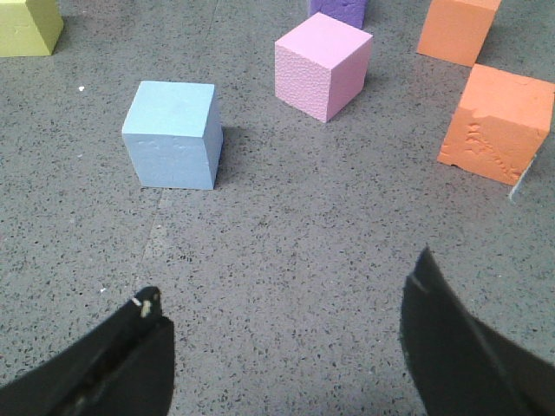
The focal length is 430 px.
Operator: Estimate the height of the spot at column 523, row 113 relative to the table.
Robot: 6.0 centimetres
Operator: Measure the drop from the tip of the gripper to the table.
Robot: 15.9 centimetres
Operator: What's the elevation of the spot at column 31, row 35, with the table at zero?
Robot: 2.5 centimetres
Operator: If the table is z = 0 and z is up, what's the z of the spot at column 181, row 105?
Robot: 5.9 centimetres
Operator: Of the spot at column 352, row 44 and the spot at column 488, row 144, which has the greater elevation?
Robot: The spot at column 352, row 44
